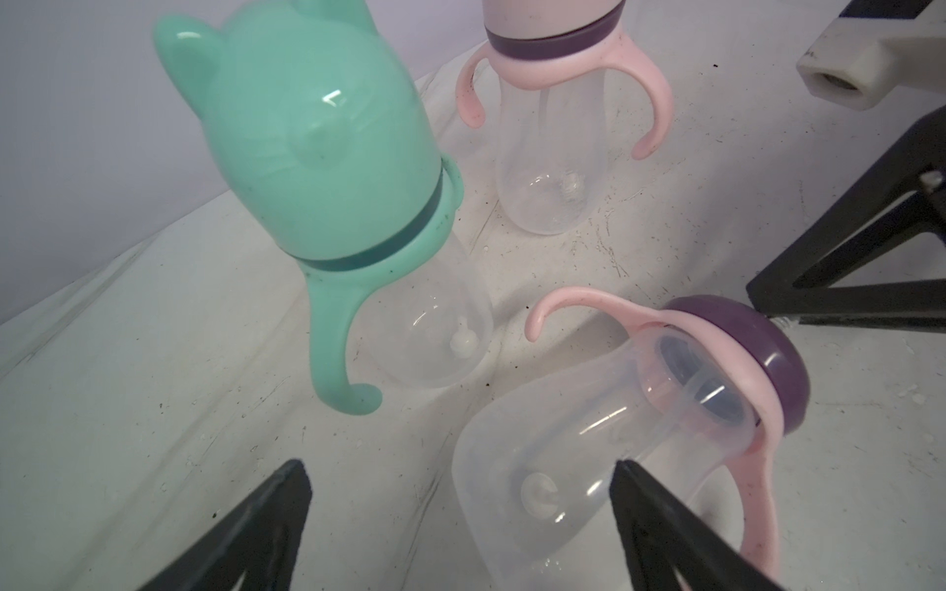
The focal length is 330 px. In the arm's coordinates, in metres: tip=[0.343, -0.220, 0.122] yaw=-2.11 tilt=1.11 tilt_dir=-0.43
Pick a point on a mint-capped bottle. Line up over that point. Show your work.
Mint-capped bottle: pixel (317, 153)
Spot straight below the gripper: (506, 512)
Error right in the image ≈ -0.024 m
Error up in the image ≈ 0.060 m
Image right, in the arm's axes = (cos(yaw), sin(yaw)) = (cos(-2.11), sin(-2.11)) = (-0.513, -0.858)
Image up, in the arm's axes = (-sin(yaw), cos(yaw)) = (0.858, -0.513)
Move = error right × image right + error up × image up = -0.024 × (-0.513, -0.858) + 0.060 × (0.858, -0.513) = (0.064, -0.010) m
New position = tip + move = (0.343, -0.220) + (0.064, -0.010) = (0.407, -0.230) m
Length of the move = √(0.064² + (-0.010)²) = 0.065 m
Lined up before moving (within 0.02 m)? 0.065 ≥ 0.02, so no
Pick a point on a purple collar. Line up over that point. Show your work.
Purple collar: pixel (771, 353)
Spot straight below the gripper: (506, 512)
Error right in the image ≈ 0.113 m
Error up in the image ≈ 0.041 m
Image right, in the arm's axes = (cos(yaw), sin(yaw)) = (cos(-2.11), sin(-2.11)) = (-0.513, -0.858)
Image up, in the arm's axes = (-sin(yaw), cos(yaw)) = (0.858, -0.513)
Move = error right × image right + error up × image up = 0.113 × (-0.513, -0.858) + 0.041 × (0.858, -0.513) = (-0.023, -0.118) m
New position = tip + move = (0.343, -0.220) + (-0.023, -0.118) = (0.320, -0.338) m
Length of the move = √((-0.023)² + (-0.118)²) = 0.120 m
Lined up before moving (within 0.02 m)? 0.120 ≥ 0.02, so no
